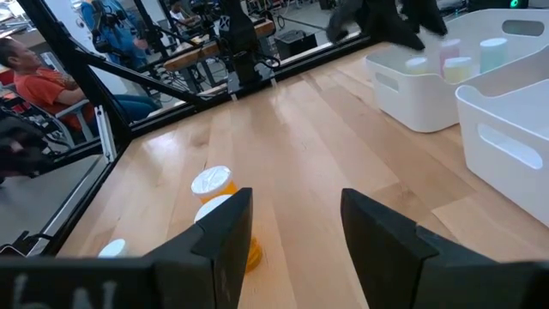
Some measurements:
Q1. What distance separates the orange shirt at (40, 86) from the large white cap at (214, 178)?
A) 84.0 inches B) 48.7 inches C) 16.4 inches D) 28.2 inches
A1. A

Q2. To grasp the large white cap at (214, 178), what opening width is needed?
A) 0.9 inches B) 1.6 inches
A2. B

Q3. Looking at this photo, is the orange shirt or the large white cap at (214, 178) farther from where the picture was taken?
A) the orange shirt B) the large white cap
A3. A

